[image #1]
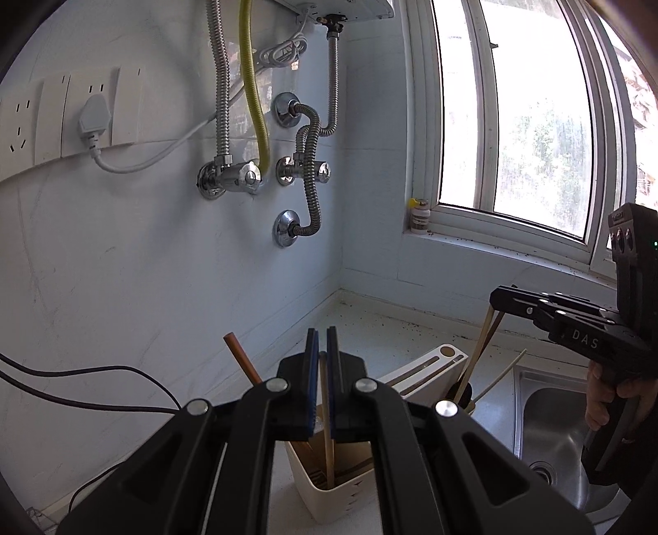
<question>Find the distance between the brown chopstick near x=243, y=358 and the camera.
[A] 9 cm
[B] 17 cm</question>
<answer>B</answer>
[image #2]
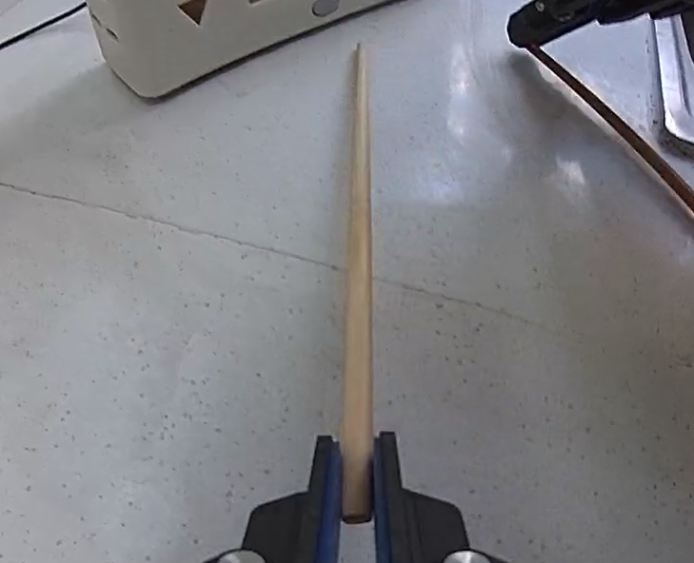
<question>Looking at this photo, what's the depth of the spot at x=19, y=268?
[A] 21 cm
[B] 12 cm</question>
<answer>A</answer>
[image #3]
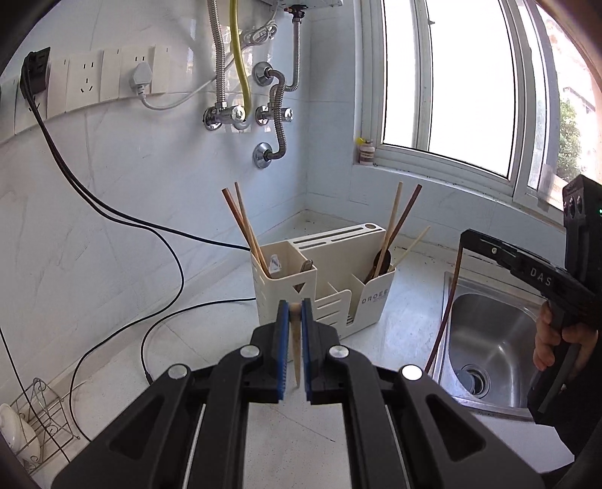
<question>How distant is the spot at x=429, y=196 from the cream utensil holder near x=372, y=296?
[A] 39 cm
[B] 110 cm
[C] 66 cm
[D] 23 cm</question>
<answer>A</answer>
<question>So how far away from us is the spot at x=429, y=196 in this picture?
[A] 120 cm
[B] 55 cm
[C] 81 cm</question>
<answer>B</answer>
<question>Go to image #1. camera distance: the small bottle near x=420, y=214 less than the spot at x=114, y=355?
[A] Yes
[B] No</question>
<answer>B</answer>
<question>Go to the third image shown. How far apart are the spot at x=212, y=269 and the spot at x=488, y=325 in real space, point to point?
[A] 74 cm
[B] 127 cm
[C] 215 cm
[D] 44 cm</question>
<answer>A</answer>
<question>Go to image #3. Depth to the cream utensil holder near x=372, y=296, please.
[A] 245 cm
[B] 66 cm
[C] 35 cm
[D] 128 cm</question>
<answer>C</answer>
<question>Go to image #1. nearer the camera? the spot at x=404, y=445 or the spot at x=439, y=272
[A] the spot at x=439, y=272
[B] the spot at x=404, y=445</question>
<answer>B</answer>
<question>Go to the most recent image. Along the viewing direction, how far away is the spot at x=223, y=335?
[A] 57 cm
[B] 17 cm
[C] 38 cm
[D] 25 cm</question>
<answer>C</answer>
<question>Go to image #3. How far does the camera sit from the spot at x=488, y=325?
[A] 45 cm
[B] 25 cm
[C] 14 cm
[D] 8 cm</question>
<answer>A</answer>
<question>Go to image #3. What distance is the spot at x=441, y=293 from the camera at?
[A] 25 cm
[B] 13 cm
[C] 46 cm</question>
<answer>C</answer>
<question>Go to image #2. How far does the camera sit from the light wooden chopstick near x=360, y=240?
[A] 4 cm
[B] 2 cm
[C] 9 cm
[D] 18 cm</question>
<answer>D</answer>
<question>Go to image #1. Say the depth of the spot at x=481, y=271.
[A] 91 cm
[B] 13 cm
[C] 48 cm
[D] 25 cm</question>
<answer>C</answer>
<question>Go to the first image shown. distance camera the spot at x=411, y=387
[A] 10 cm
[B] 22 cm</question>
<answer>B</answer>
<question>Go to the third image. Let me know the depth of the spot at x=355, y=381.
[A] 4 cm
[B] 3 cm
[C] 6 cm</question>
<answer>C</answer>
